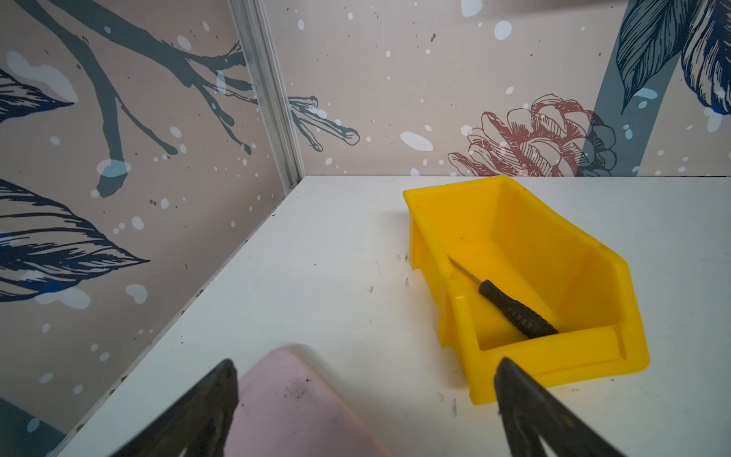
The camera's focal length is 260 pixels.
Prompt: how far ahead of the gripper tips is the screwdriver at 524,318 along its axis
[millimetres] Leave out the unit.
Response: 97

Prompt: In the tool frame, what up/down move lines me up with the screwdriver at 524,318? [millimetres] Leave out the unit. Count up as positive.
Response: -76

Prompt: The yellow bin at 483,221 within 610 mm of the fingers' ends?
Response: Yes

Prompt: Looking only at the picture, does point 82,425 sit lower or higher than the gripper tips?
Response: Lower

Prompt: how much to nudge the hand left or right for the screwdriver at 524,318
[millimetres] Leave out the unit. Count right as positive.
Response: 137

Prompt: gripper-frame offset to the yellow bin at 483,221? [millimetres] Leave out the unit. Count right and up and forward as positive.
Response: 145, -46, 208

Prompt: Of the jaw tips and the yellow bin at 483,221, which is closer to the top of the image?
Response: The yellow bin at 483,221

